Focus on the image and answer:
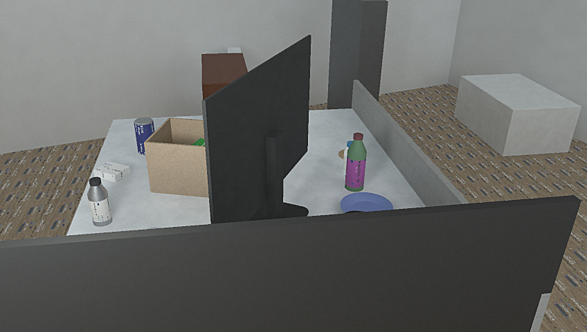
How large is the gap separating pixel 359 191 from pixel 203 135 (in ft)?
1.78

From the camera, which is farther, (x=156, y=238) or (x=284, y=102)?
(x=284, y=102)

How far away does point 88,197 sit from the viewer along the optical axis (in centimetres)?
134.0

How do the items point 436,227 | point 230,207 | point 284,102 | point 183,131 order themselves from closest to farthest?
point 436,227 → point 230,207 → point 284,102 → point 183,131

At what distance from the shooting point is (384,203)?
1.49 metres

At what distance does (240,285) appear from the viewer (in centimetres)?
84.2

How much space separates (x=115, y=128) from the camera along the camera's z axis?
198.4 cm

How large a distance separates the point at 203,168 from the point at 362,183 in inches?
19.41

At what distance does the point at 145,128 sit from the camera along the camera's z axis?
172.5cm

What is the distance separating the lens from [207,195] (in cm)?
152.0

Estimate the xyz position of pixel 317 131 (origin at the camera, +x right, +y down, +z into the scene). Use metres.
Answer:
(0.095, -0.139, 1.988)

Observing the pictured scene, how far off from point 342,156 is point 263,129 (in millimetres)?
607

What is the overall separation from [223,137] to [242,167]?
0.14m

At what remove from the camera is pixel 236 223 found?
31.57 inches

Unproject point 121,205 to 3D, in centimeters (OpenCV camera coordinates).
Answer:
(-50.8, 11.8, 147.5)

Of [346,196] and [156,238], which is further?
[346,196]

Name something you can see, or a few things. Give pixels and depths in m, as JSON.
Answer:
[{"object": "can", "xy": [142, 132], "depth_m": 1.730}, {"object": "bottle", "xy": [356, 164], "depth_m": 1.522}, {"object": "monitor", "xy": [257, 137], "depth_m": 1.204}]

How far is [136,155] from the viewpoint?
177.3 centimetres
